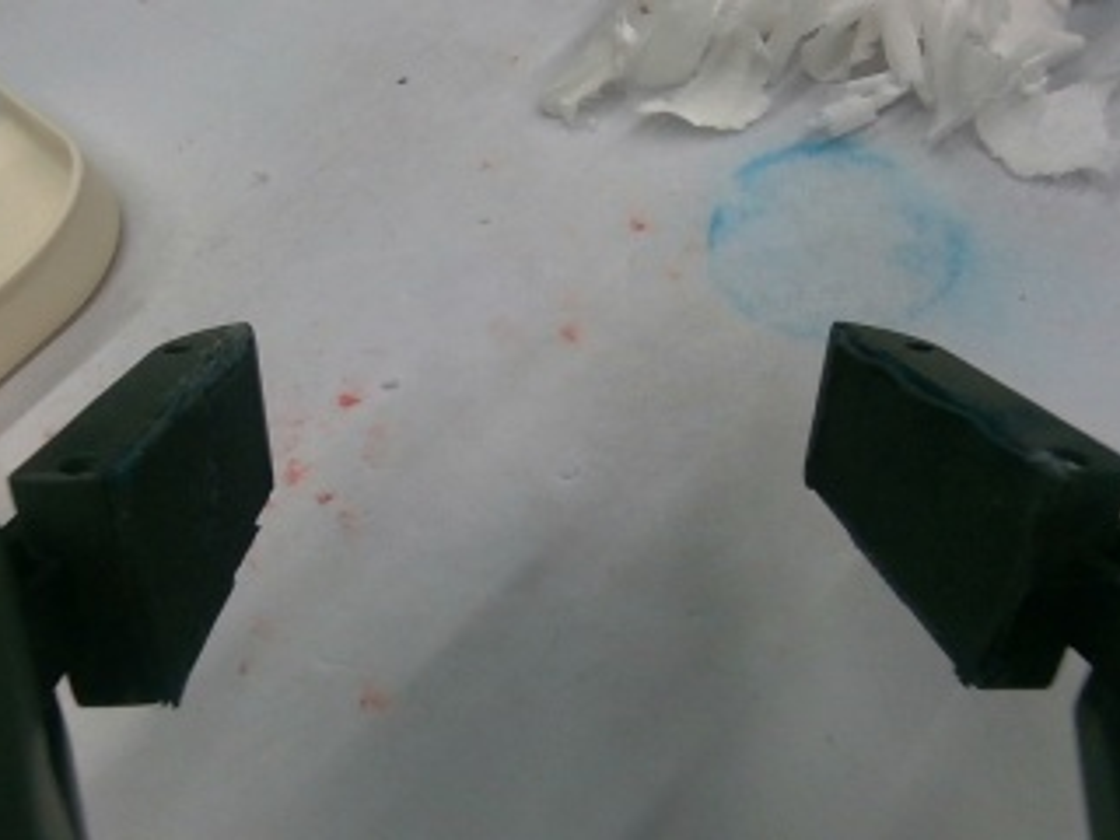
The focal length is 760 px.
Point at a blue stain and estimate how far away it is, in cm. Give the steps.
Position in the image: (838, 246)
Opposite edges: (712, 258), (953, 214)
Size in the image = sqrt((953 - 712)**2 + (258 - 214)**2) = 245 px
Actual size ~ 4.4 cm
Depth = focal length * actual size / size in the image = 760 * 4.4 / 245 = 13.6 cm
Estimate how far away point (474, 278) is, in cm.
16.0
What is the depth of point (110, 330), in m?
0.178
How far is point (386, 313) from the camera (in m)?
0.161
